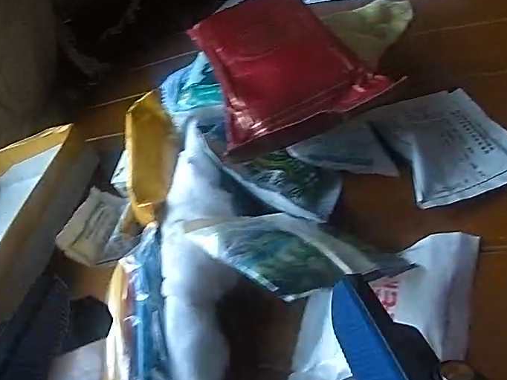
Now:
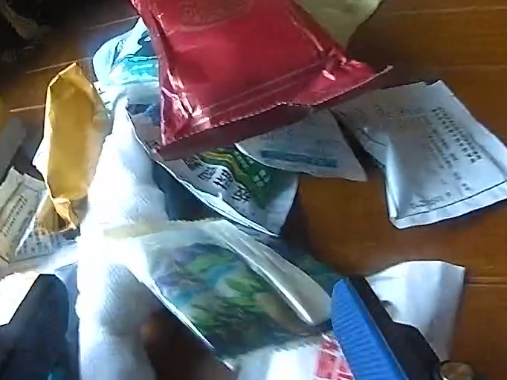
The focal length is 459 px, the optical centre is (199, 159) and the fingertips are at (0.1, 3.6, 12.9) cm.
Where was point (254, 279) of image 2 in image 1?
[308, 248]
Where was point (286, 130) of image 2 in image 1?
[327, 135]
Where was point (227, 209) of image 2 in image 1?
[284, 203]
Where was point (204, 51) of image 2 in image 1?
[258, 76]
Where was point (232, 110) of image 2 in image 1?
[282, 121]
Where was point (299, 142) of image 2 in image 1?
[339, 146]
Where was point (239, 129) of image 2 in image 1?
[287, 135]
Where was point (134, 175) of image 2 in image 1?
[205, 180]
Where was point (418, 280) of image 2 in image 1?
[441, 247]
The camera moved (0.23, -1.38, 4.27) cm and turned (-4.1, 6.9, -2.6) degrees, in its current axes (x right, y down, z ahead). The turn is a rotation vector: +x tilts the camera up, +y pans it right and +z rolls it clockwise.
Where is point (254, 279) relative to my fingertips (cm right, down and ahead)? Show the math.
In image 1: (308, 248)
Lens distortion: small
With the camera's turn undone = (308, 248) rotated by (4.1, -6.9, 2.6) degrees = (247, 216)
Parallax in y = 216 − 279 = -63 px
Pixels from centre = 216 − 159 = 57 px
Depth = (focal length × move down − pixels from centre × move ahead) ÷ parallax = (459 × (-1.38) − 57 × 4.27) ÷ (-63) = (-633.42 − 243.39) ÷ (-63) = -876.81 ÷ (-63) = 13.9 cm
Right of the camera ≈ 1.7 cm
Down from the camera ≈ 3.8 cm
From the fingertips = (right, down, depth) − fingertips = (1.7, 3.8, 13.9) − (0.1, 3.6, 12.9) = (1.6, 0.2, 1.0) cm
Between the fingers? maybe
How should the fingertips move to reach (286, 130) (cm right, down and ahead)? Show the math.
In image 1: (327, 135)
Lens distortion: small
With the camera's turn undone = (327, 135) rotated by (4.1, -6.9, 2.6) degrees = (271, 107)
Parallax in y = 107 − 130 = -23 px
Pixels from centre = 107 − 159 = -52 px
Depth = (focal length × move down − pixels from centre × move ahead) ÷ parallax = (459 × (-1.38) − (-52) × 4.27) ÷ (-23) = (-633.42 − (-222.04)) ÷ (-23) = -411.38 ÷ (-23) = 17.9 cm
Right of the camera = (x − centre x) × depth ÷ focal length = (286 − 199) × 17.9 ÷ 459 = 3.4 cm
Down from the camera = (y − centre y) × depth ÷ focal length = (130 − 159) × 17.9 ÷ 459 = -1.1 cm
From the fingertips = (right, down, depth) − fingertips = (3.4, -1.1, 17.9) − (0.1, 3.6, 12.9) = (3.3, -4.7, 5.0) cm
Between the fingers? no
